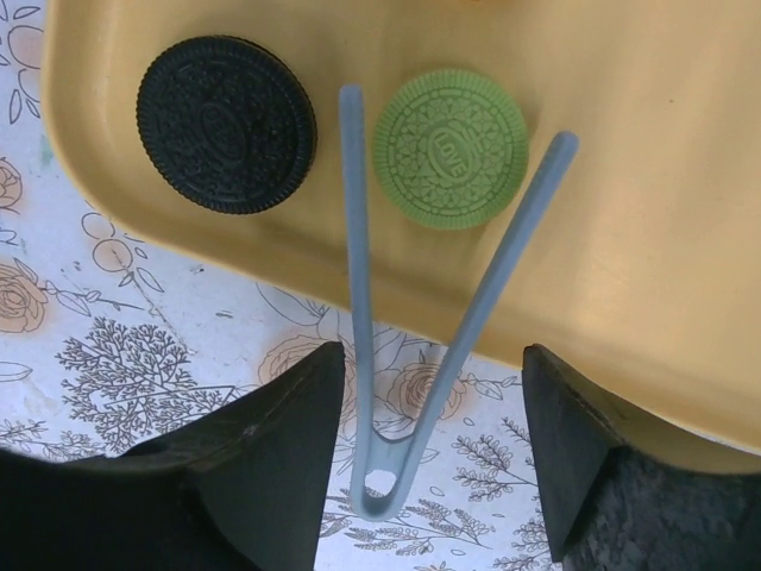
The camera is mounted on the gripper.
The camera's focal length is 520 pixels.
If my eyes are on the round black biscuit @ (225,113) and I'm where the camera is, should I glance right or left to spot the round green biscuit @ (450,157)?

right

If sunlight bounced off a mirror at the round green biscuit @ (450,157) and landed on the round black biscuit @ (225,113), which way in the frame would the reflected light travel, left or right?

left

